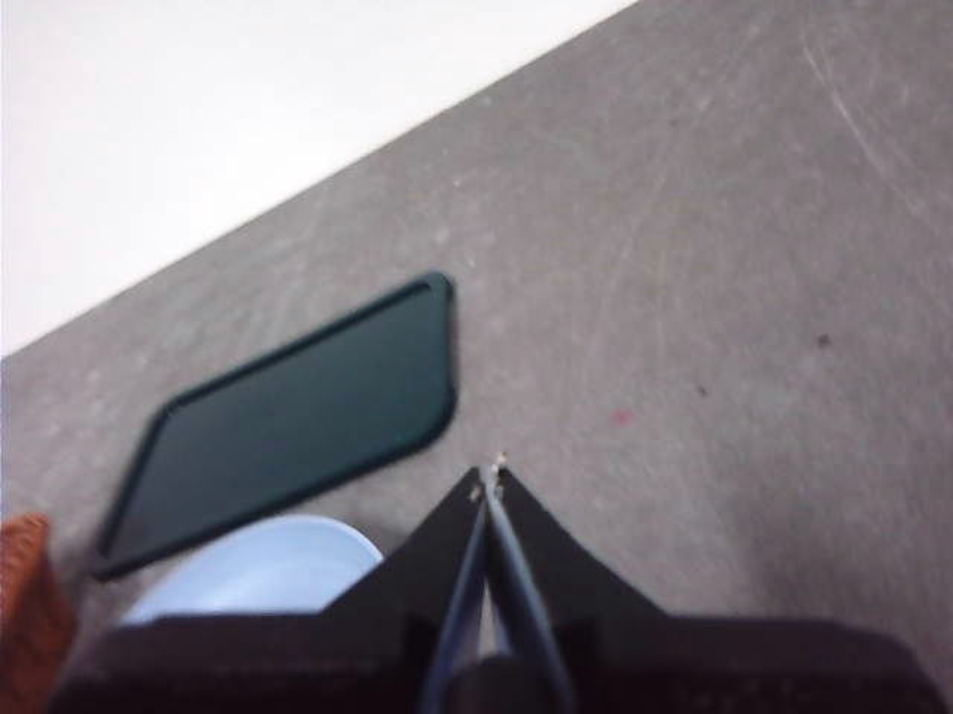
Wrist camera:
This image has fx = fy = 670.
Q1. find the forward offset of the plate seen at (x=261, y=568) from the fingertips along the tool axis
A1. ~0.175 meters

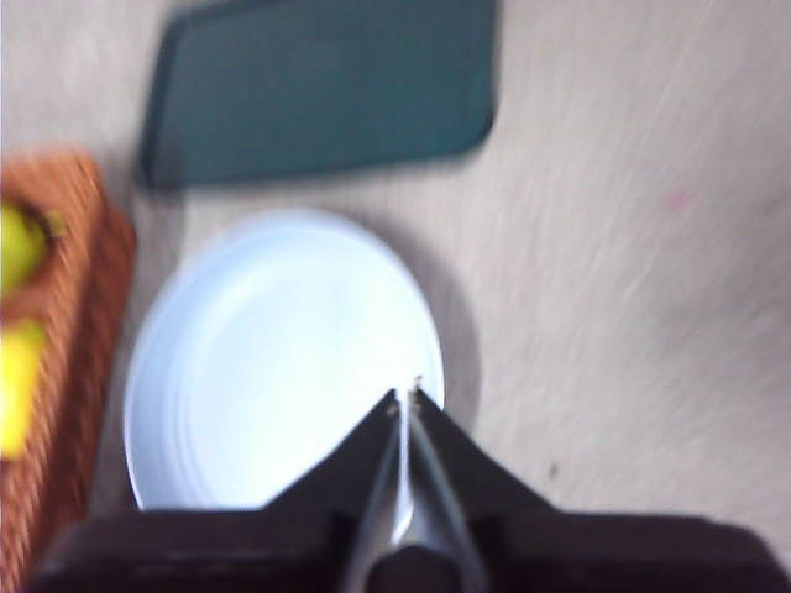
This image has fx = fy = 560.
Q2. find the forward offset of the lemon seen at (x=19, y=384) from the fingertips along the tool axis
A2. ~0.199 meters

